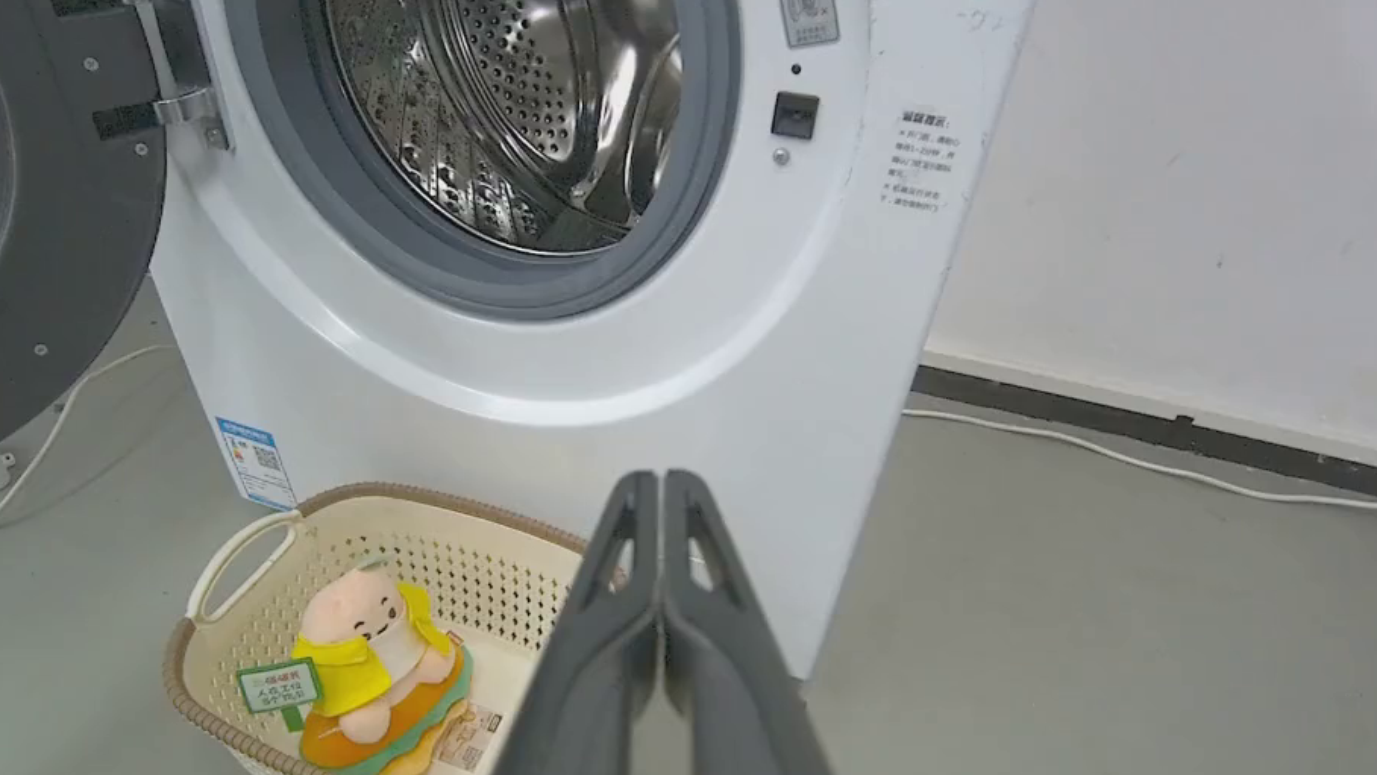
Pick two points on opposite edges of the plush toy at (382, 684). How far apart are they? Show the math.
Physical size ≈ 13.4 cm
Opposite edges: (299, 633), (445, 723)
Size in the image = √((445 − 299)² + (723 − 633)²) = 172 px
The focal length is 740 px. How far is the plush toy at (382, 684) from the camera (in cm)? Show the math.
Distance from the camera = focal length × physical size ÷ size in the image = 740 × 13.4 ÷ 172 = 57.7 cm
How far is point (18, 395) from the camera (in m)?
0.500
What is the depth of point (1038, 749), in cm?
63.6
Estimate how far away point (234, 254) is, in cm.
56.9
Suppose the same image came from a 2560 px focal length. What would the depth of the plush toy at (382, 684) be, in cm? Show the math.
Distance from the camera = focal length × physical size ÷ size in the image = 2560 × 13.4 ÷ 172 = 199.4 cm
